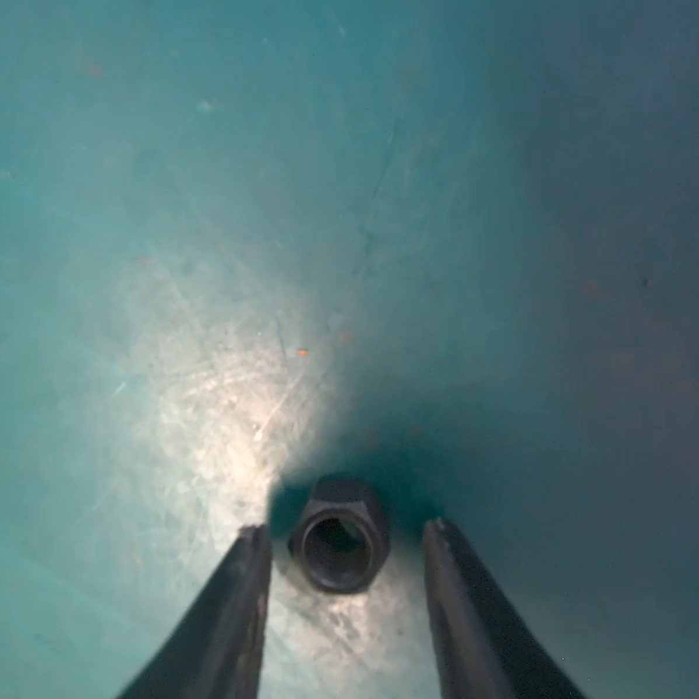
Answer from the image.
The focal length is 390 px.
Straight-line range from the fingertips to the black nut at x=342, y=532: 8 millimetres.
